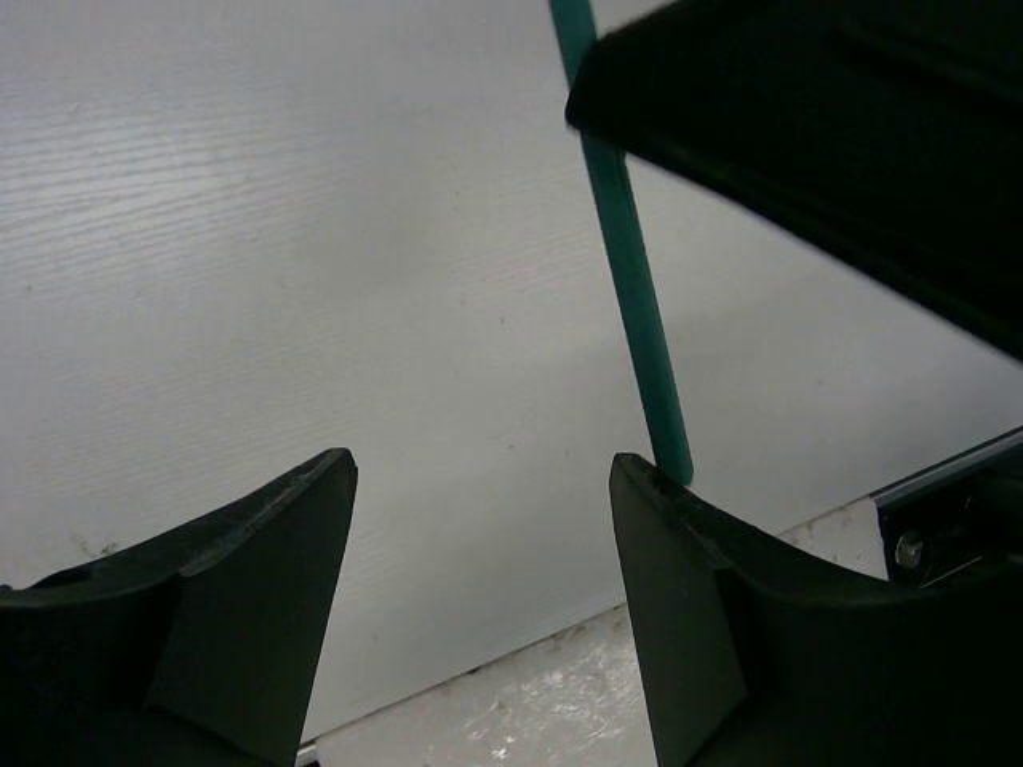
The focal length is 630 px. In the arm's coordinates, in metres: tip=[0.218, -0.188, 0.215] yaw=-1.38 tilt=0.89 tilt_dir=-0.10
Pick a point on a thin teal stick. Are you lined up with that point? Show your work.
Thin teal stick: at (641, 336)
Spot straight below the gripper: (372, 410)
Offset right in the picture ≈ 0.019 m
Offset up in the picture ≈ 0.029 m
Picture right, in the arm's axes = (cos(yaw), sin(yaw)) = (cos(-1.38), sin(-1.38)) = (0.190, -0.982)
Picture up, in the arm's axes = (-sin(yaw), cos(yaw)) = (0.982, 0.190)
Move = offset right × picture right + offset up × picture up = 0.019 × (0.190, -0.982) + 0.029 × (0.982, 0.190) = (0.032, -0.013) m
New position = tip + move = (0.218, -0.188) + (0.032, -0.013) = (0.250, -0.201) m
Distance to move = √(0.032² + (-0.013)²) = 0.035 m
Lined up (within 0.02 m)? 0.035 ≥ 0.02, so no
